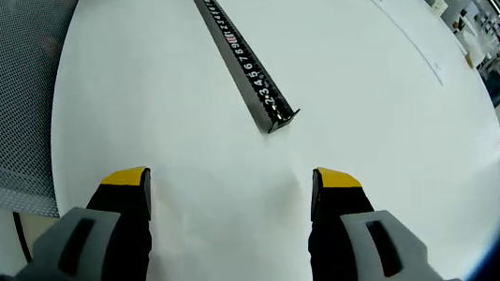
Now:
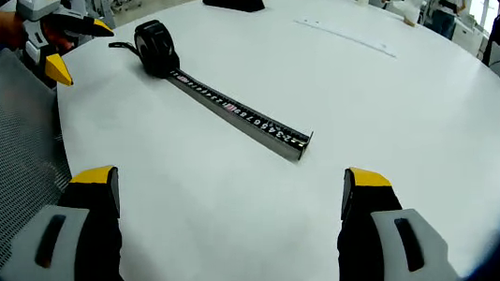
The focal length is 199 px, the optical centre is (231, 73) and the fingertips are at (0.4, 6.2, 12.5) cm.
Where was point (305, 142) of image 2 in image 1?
[285, 118]
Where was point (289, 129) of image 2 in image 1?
[277, 92]
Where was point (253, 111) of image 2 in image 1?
[251, 53]
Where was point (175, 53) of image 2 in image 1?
out of view
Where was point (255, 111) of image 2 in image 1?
[252, 54]
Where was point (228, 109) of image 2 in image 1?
[228, 39]
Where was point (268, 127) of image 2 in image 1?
[256, 78]
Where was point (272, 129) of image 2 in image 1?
[259, 82]
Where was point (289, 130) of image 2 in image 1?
[276, 93]
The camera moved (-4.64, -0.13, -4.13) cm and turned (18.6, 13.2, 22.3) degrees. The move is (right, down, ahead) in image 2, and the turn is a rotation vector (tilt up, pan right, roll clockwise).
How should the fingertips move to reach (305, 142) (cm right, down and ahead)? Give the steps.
In image 1: (285, 118)
Lens distortion: too large to triangulate
Depth by eye ~ 18.4 cm
Right of the camera ~ 7.6 cm
Down from the camera ~ 7.1 cm
Offset = (right, down, depth) - fingertips = (7.6, 7.1, 18.4) - (0.4, 6.2, 12.5) = (7.2, 0.9, 5.9) cm
If I closed now, would that point be between the fingertips? no
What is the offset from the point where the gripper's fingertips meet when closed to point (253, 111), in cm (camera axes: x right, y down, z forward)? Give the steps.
In image 1: (251, 53)
Lens distortion: small
With the camera's turn undone = (251, 53) rotated by (-18.6, -13.2, -22.3) degrees = (209, 120)
Parallax in x = 209 - 253 = -44 px
Pixels from centre = 209 - 231 = -22 px
Depth = (focal length * move right - pixels from centre * move ahead) / parallax = (199 * (-4.64) - (-22) * (-4.13)) / (-44) = (-923.36 - 90.86) / (-44) = -1014.22 / (-44) = 23.1 cm
Right of the camera ~ 2.6 cm
Down from the camera ~ 4.6 cm
Offset = (right, down, depth) - fingertips = (2.6, 4.6, 23.1) - (0.4, 6.2, 12.5) = (2.2, -1.6, 10.6) cm
If I closed now, would that point be between the fingertips? no
